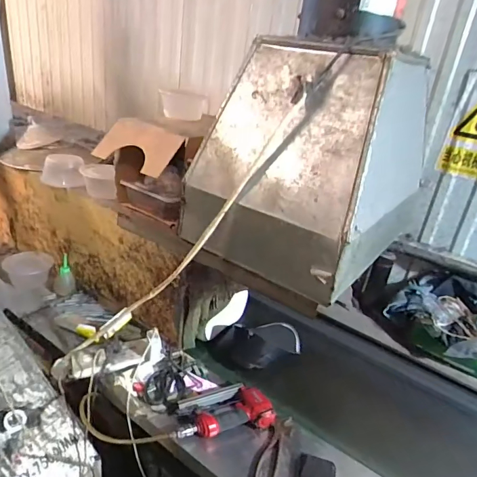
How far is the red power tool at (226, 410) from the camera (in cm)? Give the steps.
Opposite edges: (175, 432), (276, 416)
Physical size parallel to the image plane: about 20.7 cm
Apparent size = sqrt((276 - 175)^2 + (432 - 416)^2) = 102 px
Focal length: about 390 px
Depth = focal length * physical size / apparent size = 390 * 20.7 / 102 = 79.1 cm
